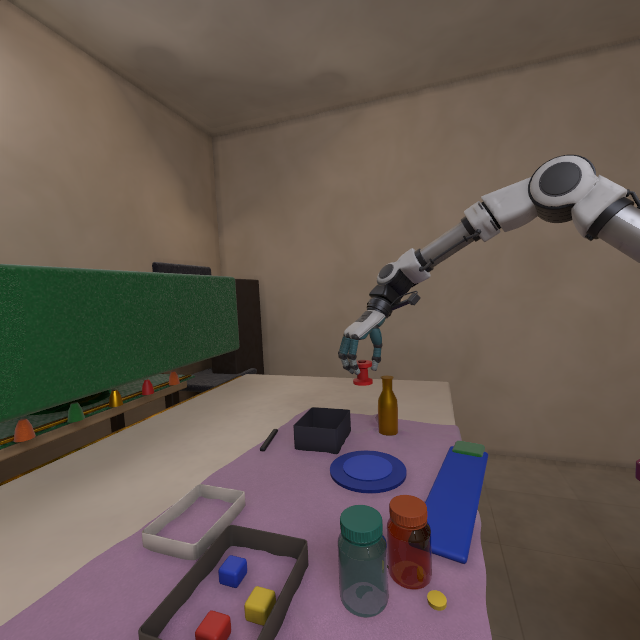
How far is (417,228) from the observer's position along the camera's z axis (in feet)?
7.767

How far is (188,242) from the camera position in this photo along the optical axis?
2.537m

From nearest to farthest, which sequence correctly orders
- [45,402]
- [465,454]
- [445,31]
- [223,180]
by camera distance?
[465,454]
[45,402]
[445,31]
[223,180]

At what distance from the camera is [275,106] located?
7.890ft

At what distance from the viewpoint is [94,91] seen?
185.2 centimetres

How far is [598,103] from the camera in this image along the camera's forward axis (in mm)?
1983

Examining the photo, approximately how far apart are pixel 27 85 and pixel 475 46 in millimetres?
2282

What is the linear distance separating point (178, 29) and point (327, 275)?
64.08 inches

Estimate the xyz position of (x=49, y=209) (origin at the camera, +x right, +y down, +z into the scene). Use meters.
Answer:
(-1.299, -0.530, 1.624)

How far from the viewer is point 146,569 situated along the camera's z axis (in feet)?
1.836

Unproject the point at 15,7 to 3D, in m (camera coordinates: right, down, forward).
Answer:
(-1.356, -1.391, 1.506)

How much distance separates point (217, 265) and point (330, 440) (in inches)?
90.03

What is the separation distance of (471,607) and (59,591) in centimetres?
61.6

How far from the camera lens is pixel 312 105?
2.414 meters

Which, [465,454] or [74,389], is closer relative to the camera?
[465,454]

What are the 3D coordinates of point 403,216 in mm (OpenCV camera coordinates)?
(590, -731, 2390)

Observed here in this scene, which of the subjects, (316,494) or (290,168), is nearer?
(316,494)

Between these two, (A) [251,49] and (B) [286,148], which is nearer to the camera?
(A) [251,49]

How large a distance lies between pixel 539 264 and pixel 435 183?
2.797ft

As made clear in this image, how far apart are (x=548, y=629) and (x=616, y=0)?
2706 mm

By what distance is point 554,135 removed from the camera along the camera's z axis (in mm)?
2065

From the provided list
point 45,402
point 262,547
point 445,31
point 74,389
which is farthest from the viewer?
point 445,31

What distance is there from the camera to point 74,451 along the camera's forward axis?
1040 millimetres
